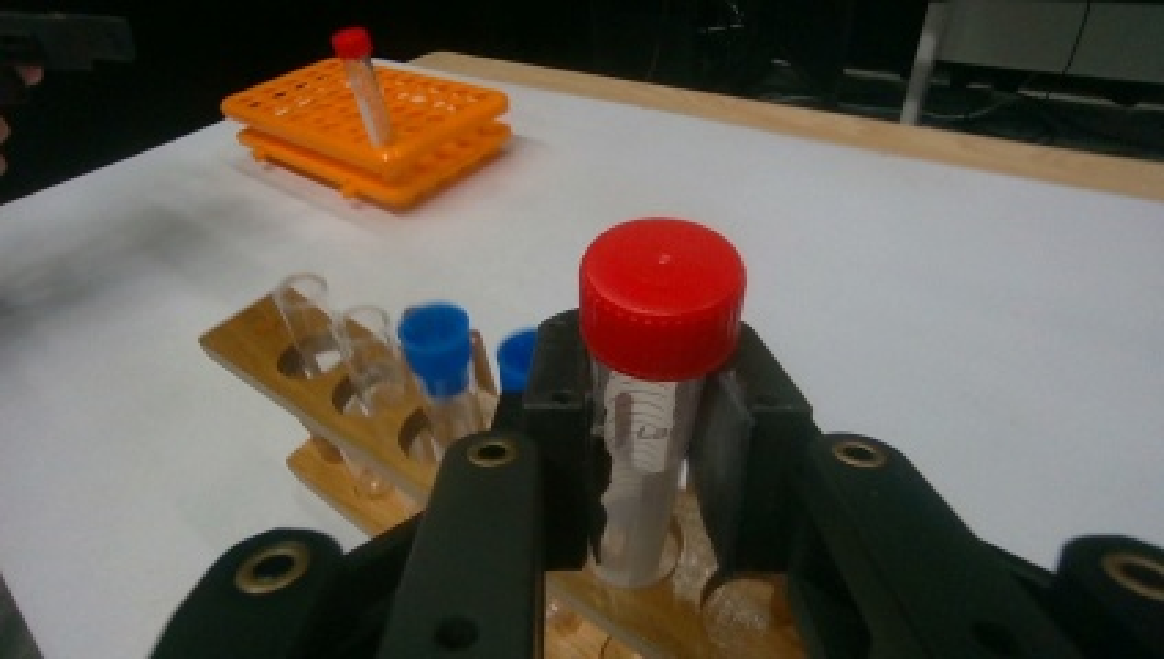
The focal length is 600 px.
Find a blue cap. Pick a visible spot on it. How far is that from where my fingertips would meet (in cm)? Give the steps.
Where the fingertips would meet: pixel (628, 363), depth: about 11.2 cm
Blue cap: pixel (435, 322), depth: about 13.9 cm
Ahead = object depth - fingertip depth = 13.9 - 11.2 = 2.7 cm
Right of the fingertips: about -4.3 cm
Down from the fingertips: about -0.8 cm
Distance = sqrt(ahead^2 + right^2 + down^2) = sqrt(2.7^2 + (-4.3)^2 + (-0.8)^2) = 5.1 cm
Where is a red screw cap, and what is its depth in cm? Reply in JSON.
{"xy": [350, 39], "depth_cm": 35.3}
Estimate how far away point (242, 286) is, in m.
0.379
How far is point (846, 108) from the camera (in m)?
1.860
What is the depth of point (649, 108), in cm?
56.3
